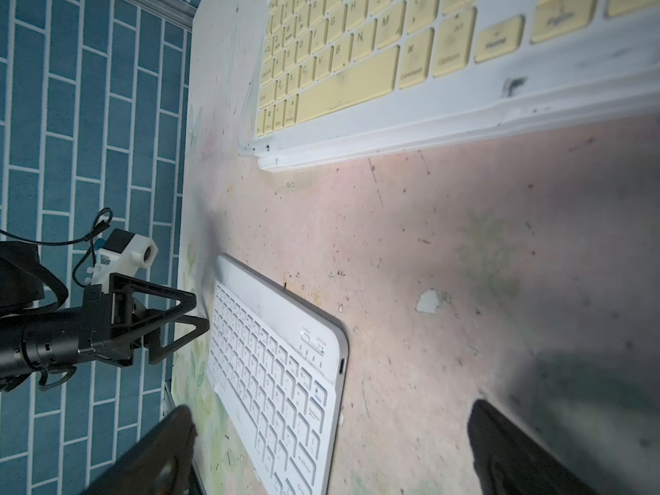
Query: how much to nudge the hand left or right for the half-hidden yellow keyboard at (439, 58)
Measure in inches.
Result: Right by 1.7 inches.
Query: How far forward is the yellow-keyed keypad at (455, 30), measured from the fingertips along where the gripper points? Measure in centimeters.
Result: Approx. 6.4 centimeters.
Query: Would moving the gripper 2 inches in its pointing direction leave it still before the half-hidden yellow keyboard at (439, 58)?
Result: Yes.
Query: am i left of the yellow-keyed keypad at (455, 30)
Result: Yes.
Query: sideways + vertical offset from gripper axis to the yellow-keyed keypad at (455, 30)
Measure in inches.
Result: Right by 1.8 inches and up by 4.3 inches.
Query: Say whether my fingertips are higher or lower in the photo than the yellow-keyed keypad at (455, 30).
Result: Lower.
